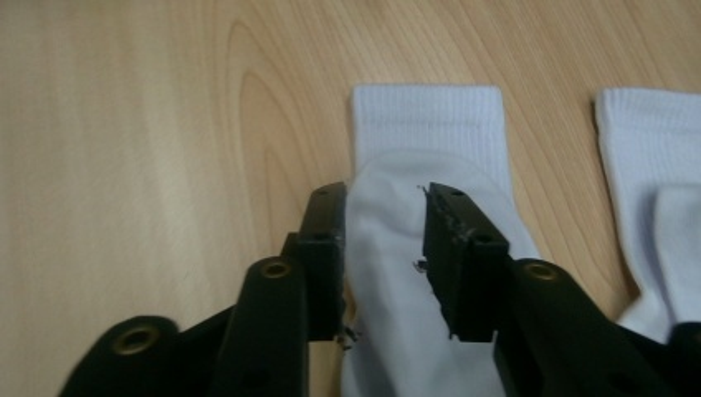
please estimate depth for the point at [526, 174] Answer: 0.169m.
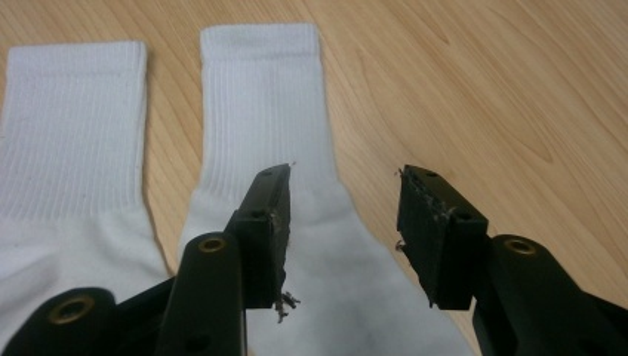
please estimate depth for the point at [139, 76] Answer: 0.181m.
